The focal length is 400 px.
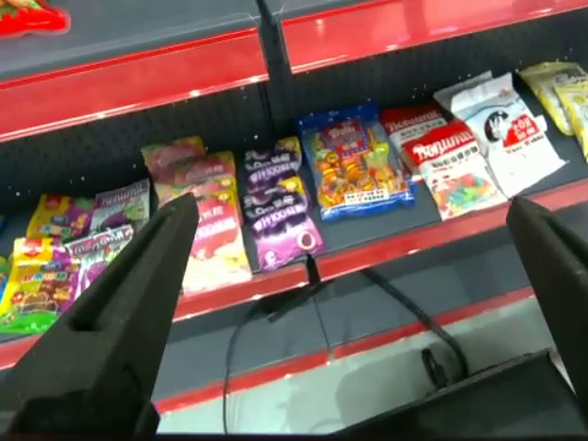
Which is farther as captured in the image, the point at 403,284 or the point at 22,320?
the point at 403,284

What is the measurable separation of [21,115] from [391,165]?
1.744 ft

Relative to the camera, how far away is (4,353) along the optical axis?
65.3cm

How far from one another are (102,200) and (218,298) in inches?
12.24

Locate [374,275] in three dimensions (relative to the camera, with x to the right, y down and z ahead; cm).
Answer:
(21.4, 14.4, 103.5)

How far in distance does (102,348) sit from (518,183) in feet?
2.434

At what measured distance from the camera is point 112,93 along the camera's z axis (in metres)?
0.320

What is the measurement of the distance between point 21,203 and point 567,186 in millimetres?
1015

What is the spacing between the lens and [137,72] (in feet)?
1.034

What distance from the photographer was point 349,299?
101.5 cm

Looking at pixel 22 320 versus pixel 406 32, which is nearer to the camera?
pixel 406 32

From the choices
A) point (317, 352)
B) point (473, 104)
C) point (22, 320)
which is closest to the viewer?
point (22, 320)

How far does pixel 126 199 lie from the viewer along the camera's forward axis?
75.5cm

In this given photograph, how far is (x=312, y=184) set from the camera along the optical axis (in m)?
0.710

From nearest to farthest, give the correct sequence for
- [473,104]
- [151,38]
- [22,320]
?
[151,38] → [22,320] → [473,104]

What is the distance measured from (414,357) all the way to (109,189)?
0.825 metres

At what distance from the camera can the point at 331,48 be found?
1.063ft

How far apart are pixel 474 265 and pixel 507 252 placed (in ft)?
0.335

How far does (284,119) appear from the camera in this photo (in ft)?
2.521

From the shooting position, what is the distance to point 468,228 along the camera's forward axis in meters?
0.672

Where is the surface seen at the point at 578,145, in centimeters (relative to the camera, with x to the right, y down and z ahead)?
(53.8, -14.3, 71.0)

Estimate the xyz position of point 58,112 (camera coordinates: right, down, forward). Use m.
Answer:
(-0.181, -0.084, 0.324)

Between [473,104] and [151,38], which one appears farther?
[473,104]
